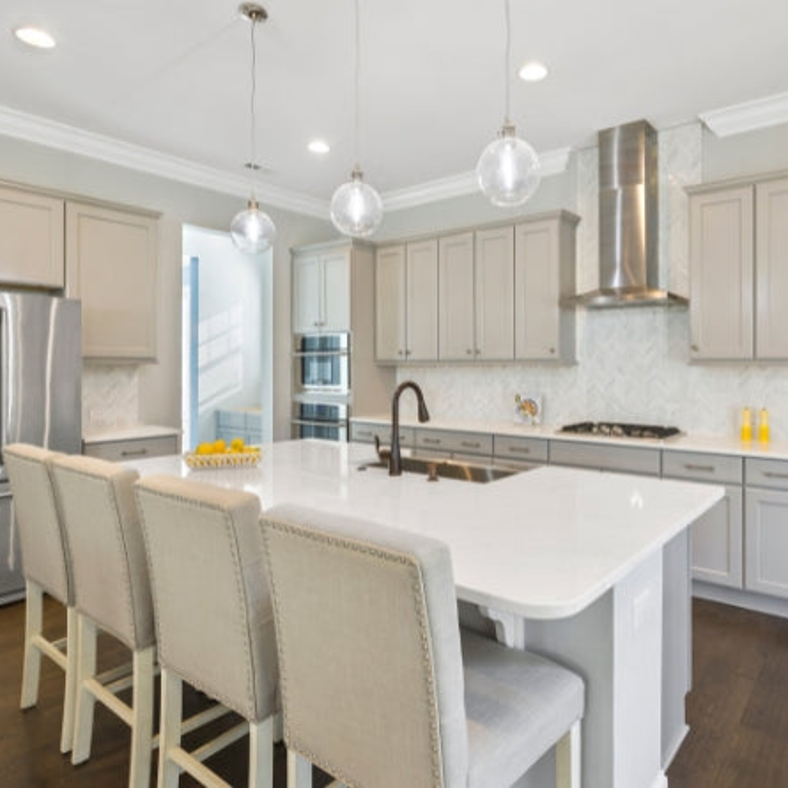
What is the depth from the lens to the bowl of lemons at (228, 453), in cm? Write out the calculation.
Edge pixels: (185, 455), (261, 451)
Actual span parallel to the image plane ≈ 31.3 cm
Span in pixels = √((261 - 185)² + (455 - 451)²) = 76 px
Focal length ≈ 620 px
Depth = focal length × actual span / span in pixels = 620 × 31.3 / 76 = 255.3 cm
